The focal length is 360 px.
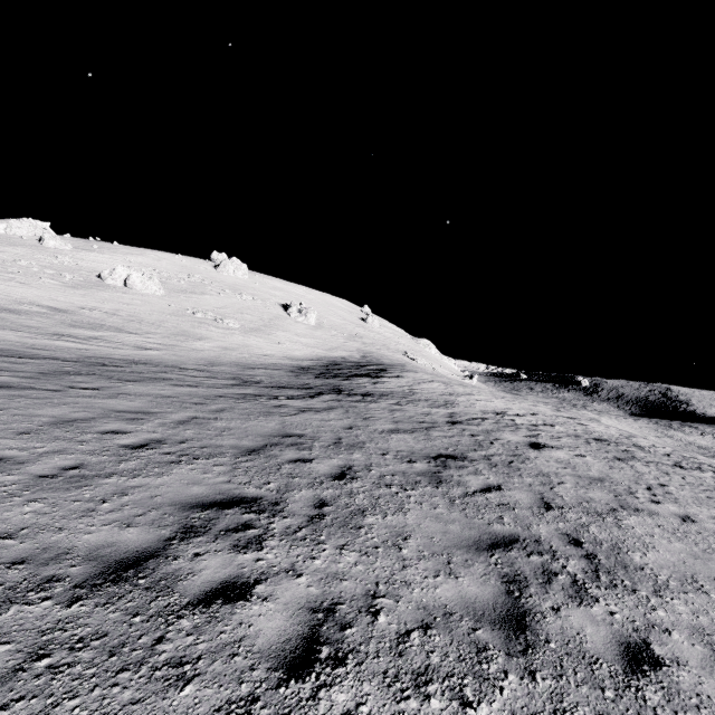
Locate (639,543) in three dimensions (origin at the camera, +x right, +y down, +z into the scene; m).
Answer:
(4.71, 3.11, 5.97)

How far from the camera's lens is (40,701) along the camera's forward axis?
238cm

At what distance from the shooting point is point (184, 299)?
4881 centimetres

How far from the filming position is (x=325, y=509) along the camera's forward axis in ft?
18.5

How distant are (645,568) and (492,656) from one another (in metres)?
3.55

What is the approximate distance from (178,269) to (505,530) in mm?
68717

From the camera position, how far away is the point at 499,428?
14.3 meters

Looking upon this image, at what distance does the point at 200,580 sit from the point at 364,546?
204cm

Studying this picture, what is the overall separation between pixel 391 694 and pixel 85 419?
340 inches

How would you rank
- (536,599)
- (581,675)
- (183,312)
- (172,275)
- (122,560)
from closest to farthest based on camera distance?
(581,675), (122,560), (536,599), (183,312), (172,275)

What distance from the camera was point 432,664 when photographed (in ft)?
10.2

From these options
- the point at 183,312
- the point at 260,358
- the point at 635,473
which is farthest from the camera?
the point at 183,312

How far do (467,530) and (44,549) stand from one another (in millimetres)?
5448

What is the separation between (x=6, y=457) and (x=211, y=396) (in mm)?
7557

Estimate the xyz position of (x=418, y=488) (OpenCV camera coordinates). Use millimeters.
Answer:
(1204, 2596, 7070)

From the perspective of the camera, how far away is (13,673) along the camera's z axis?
253 cm

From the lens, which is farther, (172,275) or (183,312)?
(172,275)

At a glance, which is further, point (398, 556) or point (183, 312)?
point (183, 312)

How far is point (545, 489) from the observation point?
26.1 feet

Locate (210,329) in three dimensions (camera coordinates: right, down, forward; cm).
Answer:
(-1649, -320, 4012)

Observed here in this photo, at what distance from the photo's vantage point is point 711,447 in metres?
50.4

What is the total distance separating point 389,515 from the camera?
227 inches

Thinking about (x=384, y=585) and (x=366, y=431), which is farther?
(x=366, y=431)
